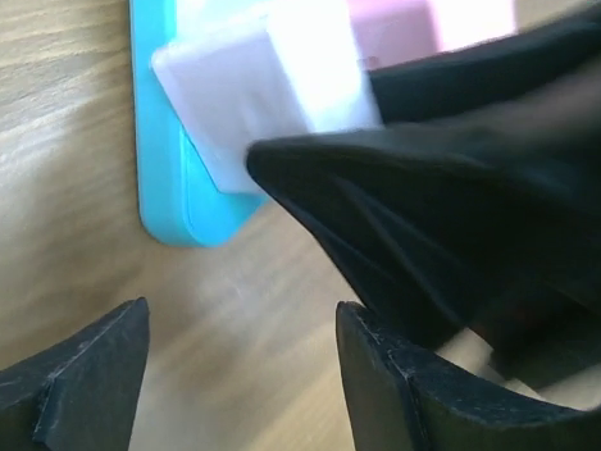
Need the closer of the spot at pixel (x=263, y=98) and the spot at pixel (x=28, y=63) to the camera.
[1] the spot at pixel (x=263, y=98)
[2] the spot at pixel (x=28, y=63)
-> 1
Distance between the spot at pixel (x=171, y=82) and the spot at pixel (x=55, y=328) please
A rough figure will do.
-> 4 inches
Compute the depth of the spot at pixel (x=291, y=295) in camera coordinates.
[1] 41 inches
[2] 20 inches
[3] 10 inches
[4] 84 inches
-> 3
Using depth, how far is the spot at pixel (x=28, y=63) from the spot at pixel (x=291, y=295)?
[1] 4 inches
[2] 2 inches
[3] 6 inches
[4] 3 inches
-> 3
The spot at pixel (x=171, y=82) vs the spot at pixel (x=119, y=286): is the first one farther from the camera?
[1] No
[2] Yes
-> 1
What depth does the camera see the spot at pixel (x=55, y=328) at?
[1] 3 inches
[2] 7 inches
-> 2
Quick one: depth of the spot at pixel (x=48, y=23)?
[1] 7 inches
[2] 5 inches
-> 1
